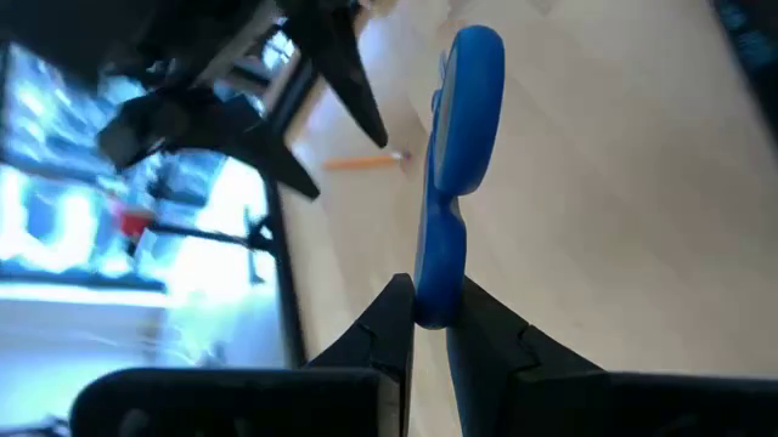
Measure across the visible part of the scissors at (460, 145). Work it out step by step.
Physical size ≈ 6.4 cm
Edge pixels: (433, 328), (479, 26)
Apparent size = √((479 - 433)² + (328 - 26)²) = 305 px
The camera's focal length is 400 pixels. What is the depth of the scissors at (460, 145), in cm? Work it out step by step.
Depth = focal length × physical size / apparent size = 400 × 6.4 / 305 = 8.4 cm
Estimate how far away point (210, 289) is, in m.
3.389
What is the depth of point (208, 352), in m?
3.119
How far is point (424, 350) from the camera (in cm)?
34.1
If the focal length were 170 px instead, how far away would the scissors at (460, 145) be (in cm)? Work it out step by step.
Depth = focal length × physical size / apparent size = 170 × 6.4 / 305 = 3.6 cm
